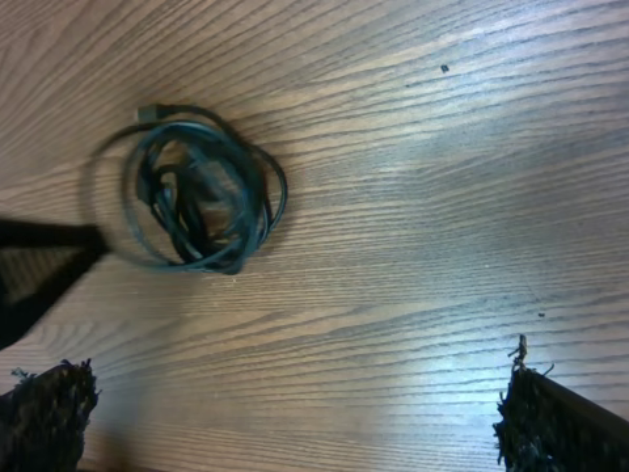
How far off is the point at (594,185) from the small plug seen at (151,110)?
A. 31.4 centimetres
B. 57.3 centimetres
A. 31.4 centimetres
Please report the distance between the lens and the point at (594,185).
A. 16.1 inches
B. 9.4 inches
B. 9.4 inches
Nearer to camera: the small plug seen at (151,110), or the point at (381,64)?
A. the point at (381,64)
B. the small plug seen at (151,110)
A. the point at (381,64)
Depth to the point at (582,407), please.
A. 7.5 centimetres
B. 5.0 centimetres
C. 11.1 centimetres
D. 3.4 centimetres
A. 7.5 centimetres
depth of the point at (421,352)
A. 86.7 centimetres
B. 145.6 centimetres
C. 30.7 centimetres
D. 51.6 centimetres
C. 30.7 centimetres
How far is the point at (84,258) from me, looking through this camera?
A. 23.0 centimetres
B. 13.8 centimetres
A. 23.0 centimetres
